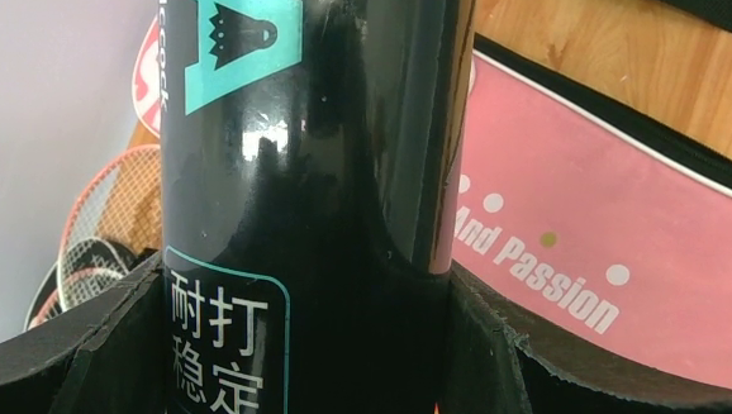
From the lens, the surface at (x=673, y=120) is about 30 cm away.
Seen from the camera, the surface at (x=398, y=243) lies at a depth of 10 cm.
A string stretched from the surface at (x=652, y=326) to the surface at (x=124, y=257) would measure 46 cm.
